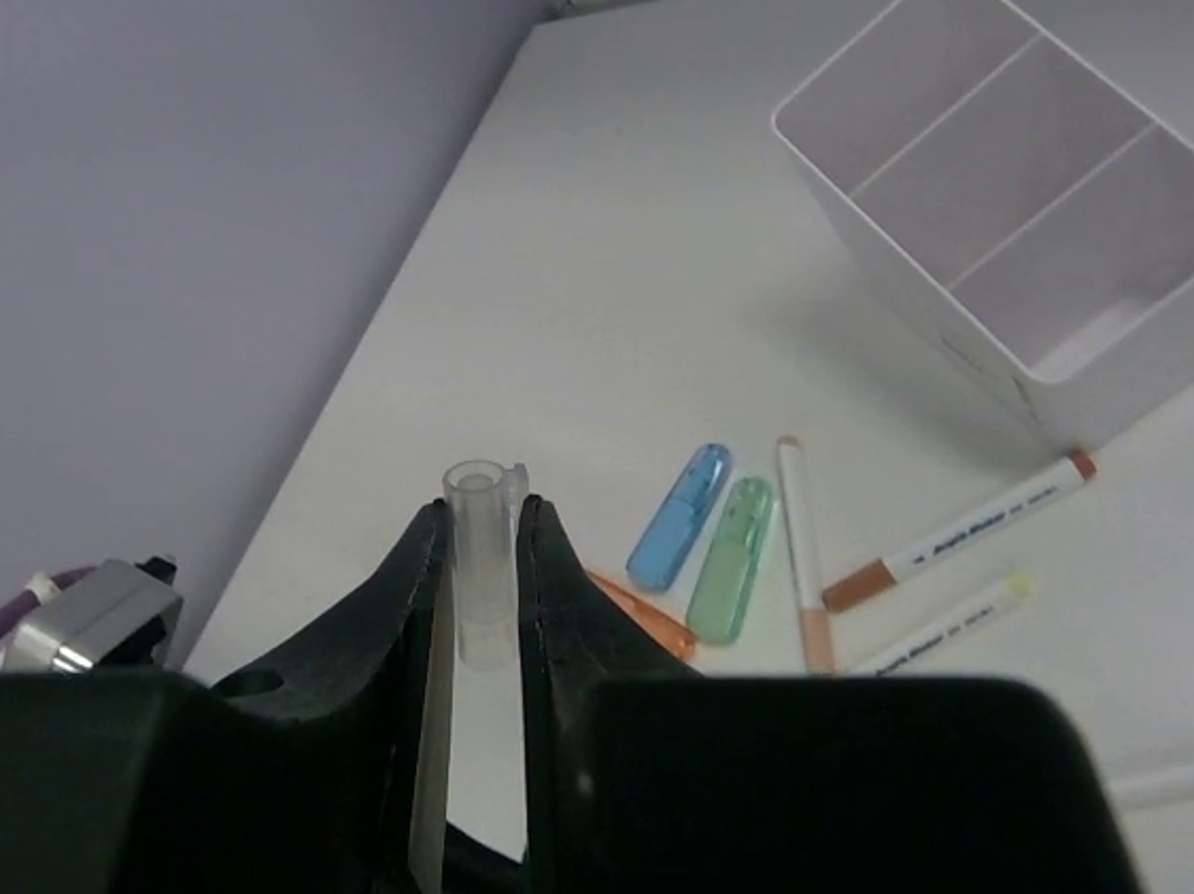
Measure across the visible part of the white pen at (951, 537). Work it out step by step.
True size ~ 12.3 cm
Opposite edges: (828, 604), (1093, 461)
Size in pixels = sqrt((1093 - 828)**2 + (604 - 461)**2) = 301 px
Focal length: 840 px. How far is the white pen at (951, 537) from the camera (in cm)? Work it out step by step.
Distance from the camera = focal length * true size / size in pixels = 840 * 12.3 / 301 = 34.3 cm
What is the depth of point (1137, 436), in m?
0.34
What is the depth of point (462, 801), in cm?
45.8
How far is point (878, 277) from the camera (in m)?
0.40
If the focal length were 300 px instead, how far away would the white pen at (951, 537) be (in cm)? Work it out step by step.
Distance from the camera = focal length * true size / size in pixels = 300 * 12.3 / 301 = 12.3 cm
